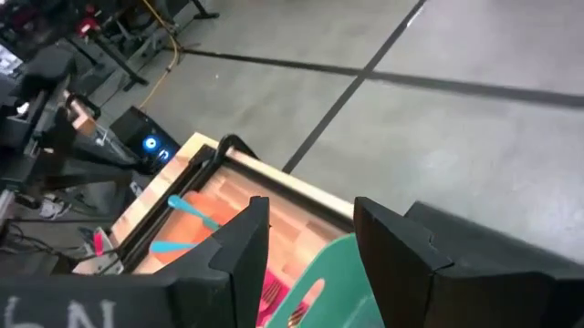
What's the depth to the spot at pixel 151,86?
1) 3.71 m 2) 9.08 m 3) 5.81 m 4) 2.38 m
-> 1
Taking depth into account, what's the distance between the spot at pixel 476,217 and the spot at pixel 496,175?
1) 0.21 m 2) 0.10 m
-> 1
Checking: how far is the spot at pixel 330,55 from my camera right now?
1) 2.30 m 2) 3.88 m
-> 1
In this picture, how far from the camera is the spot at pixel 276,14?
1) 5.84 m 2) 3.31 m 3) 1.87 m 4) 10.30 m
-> 2
